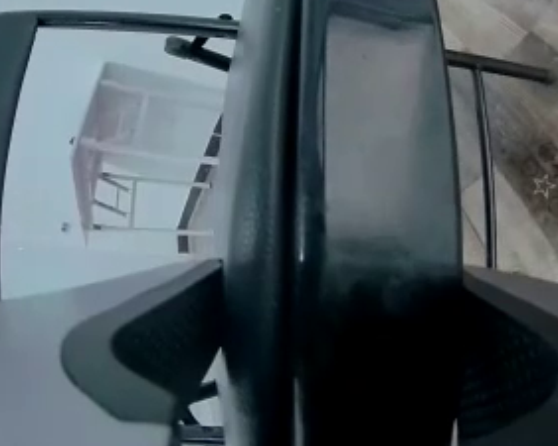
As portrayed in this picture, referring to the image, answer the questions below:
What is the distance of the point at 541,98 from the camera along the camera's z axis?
13.26 inches

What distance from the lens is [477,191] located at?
18.42 inches

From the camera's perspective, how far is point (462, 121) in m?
0.475

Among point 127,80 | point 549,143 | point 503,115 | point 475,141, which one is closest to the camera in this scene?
point 549,143

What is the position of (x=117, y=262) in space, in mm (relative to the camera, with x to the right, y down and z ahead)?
(-1385, 393, 2622)

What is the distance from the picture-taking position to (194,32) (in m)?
0.297

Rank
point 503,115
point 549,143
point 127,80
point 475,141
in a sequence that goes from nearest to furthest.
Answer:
point 549,143
point 503,115
point 475,141
point 127,80

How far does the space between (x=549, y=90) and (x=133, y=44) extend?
1.554 m

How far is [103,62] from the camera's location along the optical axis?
4.092 feet

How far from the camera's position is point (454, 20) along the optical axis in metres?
0.447

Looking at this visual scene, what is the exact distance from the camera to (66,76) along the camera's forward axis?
1.269 m

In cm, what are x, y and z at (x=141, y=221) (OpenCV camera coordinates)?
(-118.5, 2.4, 262.4)

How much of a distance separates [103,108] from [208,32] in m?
1.194

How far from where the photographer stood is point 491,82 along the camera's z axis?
408mm

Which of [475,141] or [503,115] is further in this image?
[475,141]

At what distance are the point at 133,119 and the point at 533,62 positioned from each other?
146.5cm

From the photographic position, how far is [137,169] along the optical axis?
1.968 m

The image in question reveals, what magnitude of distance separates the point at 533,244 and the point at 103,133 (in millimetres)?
1448

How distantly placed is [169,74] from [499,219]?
5.017 feet

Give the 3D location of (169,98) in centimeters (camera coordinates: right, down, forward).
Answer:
(-56.8, -58.5, 139.4)

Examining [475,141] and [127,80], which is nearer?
[475,141]

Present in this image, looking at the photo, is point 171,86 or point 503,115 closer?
point 503,115

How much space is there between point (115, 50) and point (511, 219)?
5.302ft
